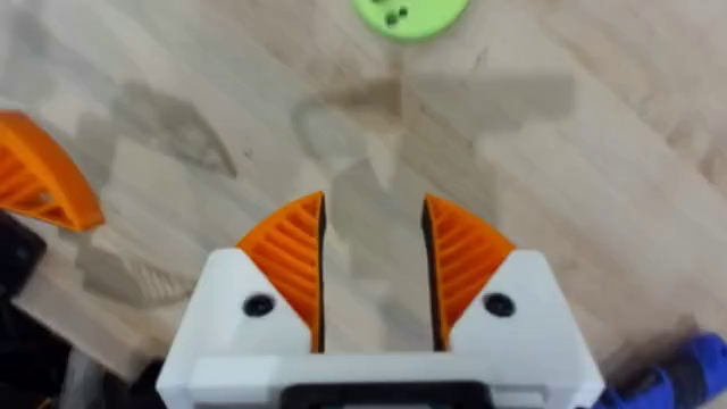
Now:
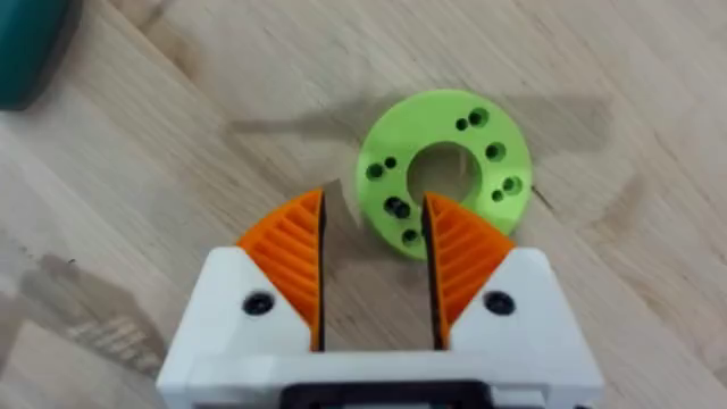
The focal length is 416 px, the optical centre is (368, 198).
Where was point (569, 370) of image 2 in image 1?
on the gripper
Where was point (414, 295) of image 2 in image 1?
[398, 84]
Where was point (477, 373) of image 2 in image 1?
on the gripper
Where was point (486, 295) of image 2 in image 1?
on the gripper
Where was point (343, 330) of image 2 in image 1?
[349, 117]
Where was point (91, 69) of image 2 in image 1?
out of view
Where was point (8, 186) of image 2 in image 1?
[94, 36]
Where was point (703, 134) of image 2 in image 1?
out of view
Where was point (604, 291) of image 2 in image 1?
[542, 63]
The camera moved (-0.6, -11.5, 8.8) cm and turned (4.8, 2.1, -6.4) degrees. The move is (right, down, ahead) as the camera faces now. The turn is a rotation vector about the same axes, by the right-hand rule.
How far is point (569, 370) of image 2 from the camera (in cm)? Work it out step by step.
In image 1: it moves with the camera, so can't triangulate
Depth ≈ 10.1 cm
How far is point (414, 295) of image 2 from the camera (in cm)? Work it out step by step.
In image 1: (398, 84)
Lens distortion: small
Corrected for the turn = (398, 84) rotated by (-4.8, -2.1, 6.4) degrees = (393, 124)
Shift in y = 124 - 295 = -171 px
Pixels from centre = 124 - 198 = -74 px
Depth = (focal length * move down - pixels from centre * move ahead) / shift = (416 * (-11.5) - (-74) * 8.8) / (-171) = (-4784 - (-651.2)) / (-171) = -4132.8 / (-171) = 24.2 cm
